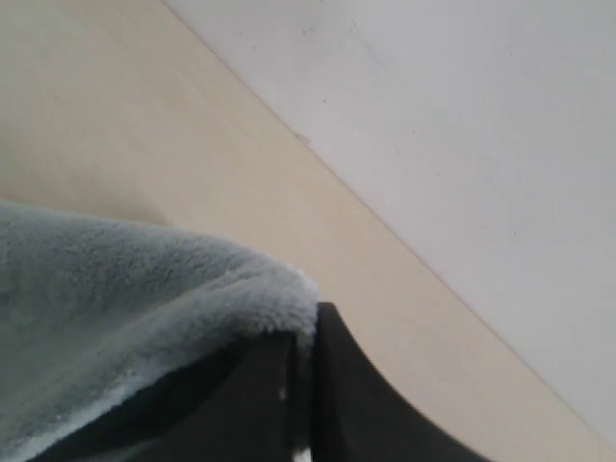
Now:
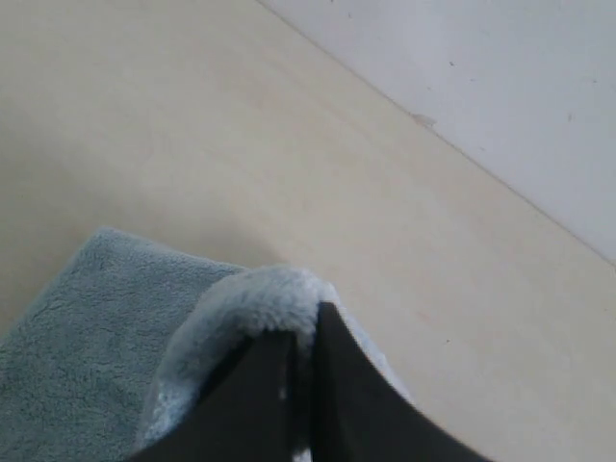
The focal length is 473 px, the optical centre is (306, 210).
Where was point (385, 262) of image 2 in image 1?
[263, 247]
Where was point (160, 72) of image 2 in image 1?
[93, 74]
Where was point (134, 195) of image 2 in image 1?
[67, 175]
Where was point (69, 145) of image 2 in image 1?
[13, 127]
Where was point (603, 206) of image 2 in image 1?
[418, 221]
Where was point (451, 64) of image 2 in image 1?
[327, 105]
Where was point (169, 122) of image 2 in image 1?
[99, 118]
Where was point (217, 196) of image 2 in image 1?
[135, 183]
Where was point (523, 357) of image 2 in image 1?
[351, 322]
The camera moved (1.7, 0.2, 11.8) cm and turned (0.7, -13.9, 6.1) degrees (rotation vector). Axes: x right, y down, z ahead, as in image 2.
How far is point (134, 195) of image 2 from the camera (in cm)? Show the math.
Match in image 1: (67, 175)
Lens distortion: small
With the camera's turn undone = (67, 175) rotated by (-0.7, 13.9, -6.1) degrees = (196, 201)
Disparity in x = 196 - 134 = 62 px
Pixels from centre = 196 - 306 = -110 px
Depth = (focal length * move right - pixels from centre * move ahead) / disparity = (473 * 1.7 - (-110) * 11.8) / 62 = (804.1 - (-1298)) / 62 = 2102.1 / 62 = 33.9 cm
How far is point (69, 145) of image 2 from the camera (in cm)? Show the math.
Match in image 1: (13, 127)
Lens distortion: small
With the camera's turn undone = (13, 127) rotated by (-0.7, 13.9, -6.1) degrees = (148, 164)
Disparity in x = 148 - 69 = 79 px
Pixels from centre = 148 - 306 = -158 px
Depth = (focal length * move right - pixels from centre * move ahead) / disparity = (473 * 1.7 - (-158) * 11.8) / 79 = (804.1 - (-1864.4)) / 79 = 2668.5 / 79 = 33.8 cm
